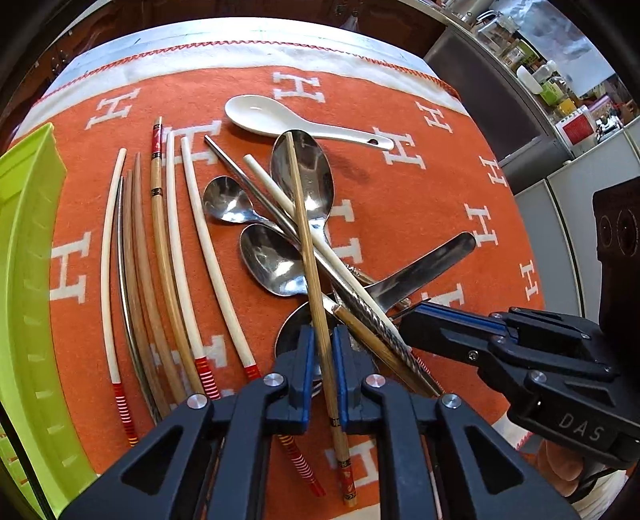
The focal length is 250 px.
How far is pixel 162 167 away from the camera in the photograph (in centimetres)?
12.7

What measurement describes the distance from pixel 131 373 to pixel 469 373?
0.233 meters

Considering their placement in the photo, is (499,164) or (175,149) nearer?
(175,149)

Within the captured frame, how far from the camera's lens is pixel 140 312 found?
0.103 m

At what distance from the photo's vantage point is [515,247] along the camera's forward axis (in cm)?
22.5

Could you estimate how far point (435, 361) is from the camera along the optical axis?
0.152 meters

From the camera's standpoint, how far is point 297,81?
181 millimetres

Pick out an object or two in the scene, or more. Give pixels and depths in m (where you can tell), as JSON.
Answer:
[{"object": "lime-green slotted tray", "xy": [28, 239]}, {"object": "big steel spoon", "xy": [305, 168], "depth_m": 0.136}, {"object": "orange cloth", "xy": [400, 208], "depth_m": 0.174}, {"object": "white ceramic spoon", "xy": [272, 116], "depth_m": 0.152}, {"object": "long bamboo chopstick", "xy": [302, 223], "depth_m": 0.124}, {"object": "steel chopstick", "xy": [376, 320], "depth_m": 0.121}]

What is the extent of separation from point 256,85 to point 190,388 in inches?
9.21

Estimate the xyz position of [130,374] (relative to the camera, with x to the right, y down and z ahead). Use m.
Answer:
(-0.102, 0.055, 0.096)

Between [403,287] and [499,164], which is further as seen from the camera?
[499,164]

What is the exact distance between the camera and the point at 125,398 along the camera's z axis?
0.090 m

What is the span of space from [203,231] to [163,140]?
0.086 metres

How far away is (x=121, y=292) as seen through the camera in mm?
102

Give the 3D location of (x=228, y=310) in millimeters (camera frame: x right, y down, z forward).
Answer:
(-45, 19, 116)

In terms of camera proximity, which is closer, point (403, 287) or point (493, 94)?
point (403, 287)

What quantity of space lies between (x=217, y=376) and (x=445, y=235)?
0.632ft

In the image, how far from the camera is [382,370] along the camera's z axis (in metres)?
0.130
